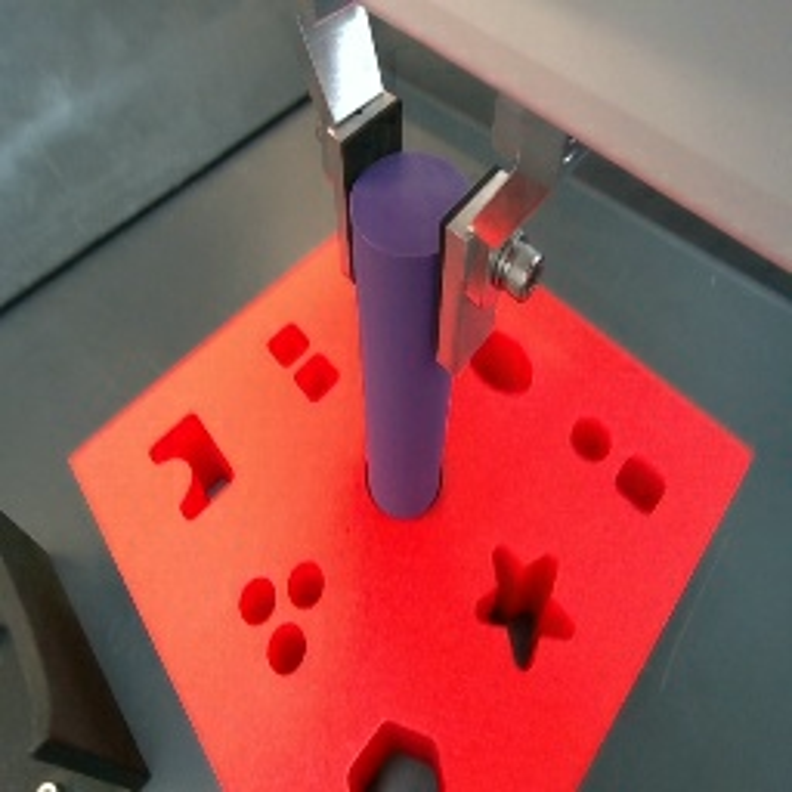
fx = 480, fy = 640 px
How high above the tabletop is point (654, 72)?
21.0 centimetres
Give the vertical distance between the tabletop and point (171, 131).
2.8 centimetres
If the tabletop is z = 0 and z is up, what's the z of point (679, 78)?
21.0 centimetres
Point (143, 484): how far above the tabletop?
5.2 centimetres
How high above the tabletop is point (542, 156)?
17.9 centimetres
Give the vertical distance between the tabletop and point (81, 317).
0.0 centimetres
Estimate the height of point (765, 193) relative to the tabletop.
20.3 centimetres
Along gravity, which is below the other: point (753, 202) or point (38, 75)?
point (38, 75)
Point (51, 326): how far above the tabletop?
0.0 centimetres
